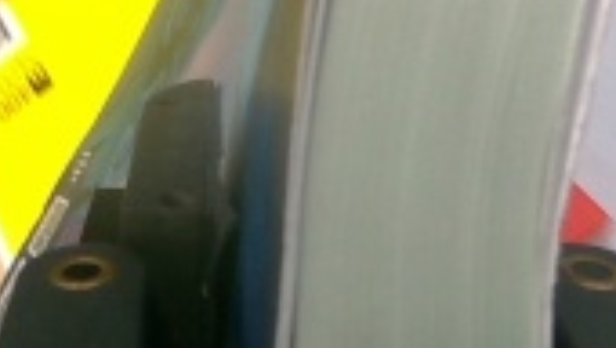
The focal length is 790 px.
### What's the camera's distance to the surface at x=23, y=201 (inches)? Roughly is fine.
11

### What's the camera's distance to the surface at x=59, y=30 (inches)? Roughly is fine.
12

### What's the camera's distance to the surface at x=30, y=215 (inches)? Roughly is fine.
11

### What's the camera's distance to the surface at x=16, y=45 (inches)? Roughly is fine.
12

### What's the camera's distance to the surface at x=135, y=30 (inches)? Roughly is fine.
12

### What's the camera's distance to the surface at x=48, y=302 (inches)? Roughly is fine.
3

